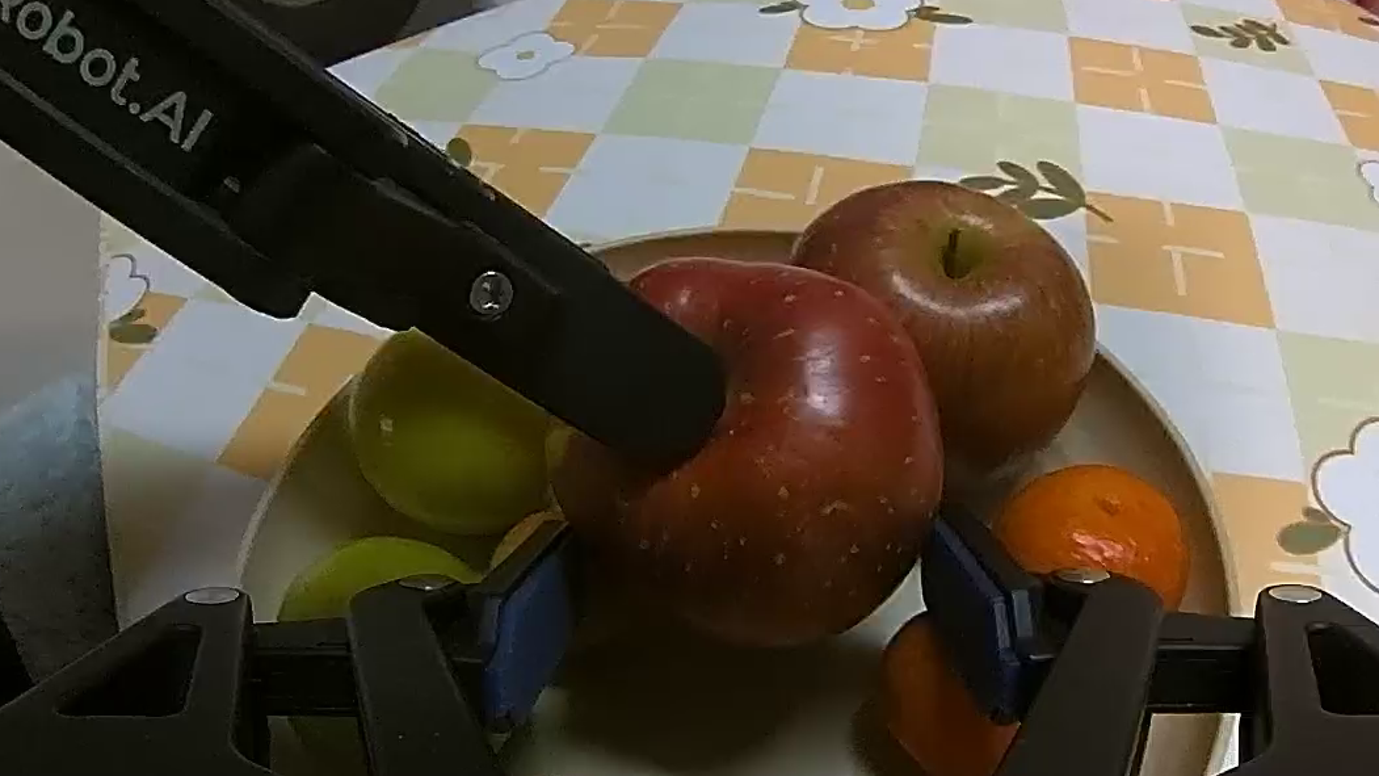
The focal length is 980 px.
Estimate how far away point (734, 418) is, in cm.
12.1
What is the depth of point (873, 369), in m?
0.126
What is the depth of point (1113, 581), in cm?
9.6
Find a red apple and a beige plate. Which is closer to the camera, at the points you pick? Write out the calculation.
Red apple: at (799, 515), depth ≈ 11.8 cm
Beige plate: at (654, 717), depth ≈ 17.4 cm
Comparison: 11.8 < 17.4
Closer: red apple
